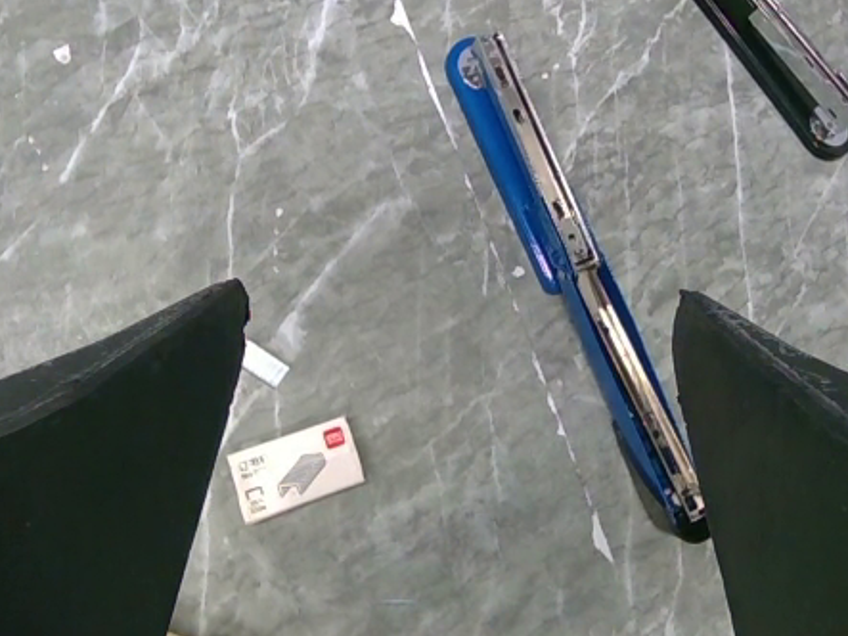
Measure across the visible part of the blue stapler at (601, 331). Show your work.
Actual size ≈ 28.7 cm
Endpoints: (465, 41), (699, 541)
Size in pixels = sqrt((699 - 465)^2 + (541 - 41)^2) = 552 px
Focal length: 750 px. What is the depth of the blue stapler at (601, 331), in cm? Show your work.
Depth = focal length * actual size / size in pixels = 750 * 28.7 / 552 = 39.0 cm
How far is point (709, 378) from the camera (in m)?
0.12
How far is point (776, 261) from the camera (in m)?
0.45
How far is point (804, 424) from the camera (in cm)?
8.8
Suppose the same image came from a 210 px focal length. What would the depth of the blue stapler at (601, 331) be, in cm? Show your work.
Depth = focal length * actual size / size in pixels = 210 * 28.7 / 552 = 10.9 cm
